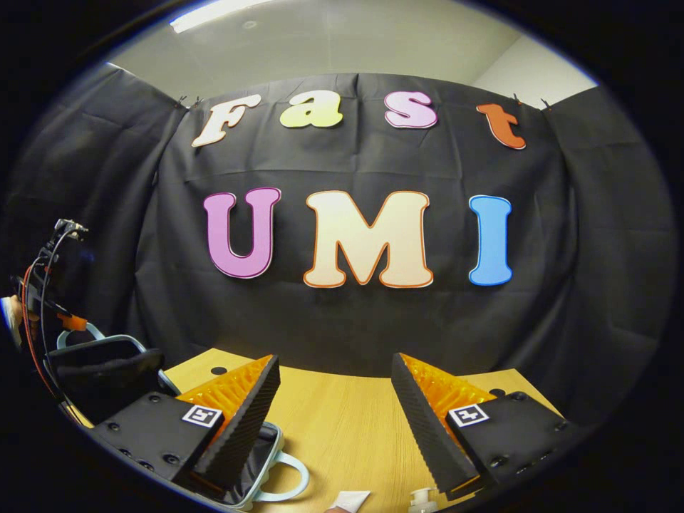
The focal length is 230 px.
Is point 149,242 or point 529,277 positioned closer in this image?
point 529,277

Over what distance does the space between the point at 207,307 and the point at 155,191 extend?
2.343ft

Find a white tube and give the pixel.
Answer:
(353,501)

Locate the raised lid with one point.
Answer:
(103, 370)

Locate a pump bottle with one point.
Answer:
(424, 499)

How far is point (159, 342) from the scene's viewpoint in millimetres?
829

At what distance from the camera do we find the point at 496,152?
0.64 metres

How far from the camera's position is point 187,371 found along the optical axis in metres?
0.56

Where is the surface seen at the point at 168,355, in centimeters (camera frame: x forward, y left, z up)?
(82.1, 90.6, -58.1)

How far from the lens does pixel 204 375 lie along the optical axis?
1.849ft

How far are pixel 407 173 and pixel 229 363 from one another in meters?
1.00

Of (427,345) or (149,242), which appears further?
(149,242)

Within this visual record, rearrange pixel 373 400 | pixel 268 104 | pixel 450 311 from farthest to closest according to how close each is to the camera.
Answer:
pixel 268 104 > pixel 450 311 > pixel 373 400

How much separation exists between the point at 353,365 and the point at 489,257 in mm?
620

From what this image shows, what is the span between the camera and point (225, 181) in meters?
0.75

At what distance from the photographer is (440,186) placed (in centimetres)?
67.2

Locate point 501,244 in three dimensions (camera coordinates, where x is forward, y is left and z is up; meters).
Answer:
(0.624, -0.529, 0.048)

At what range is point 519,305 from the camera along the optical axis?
1.996ft

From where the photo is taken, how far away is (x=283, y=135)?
74.3cm

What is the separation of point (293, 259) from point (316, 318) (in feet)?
0.75
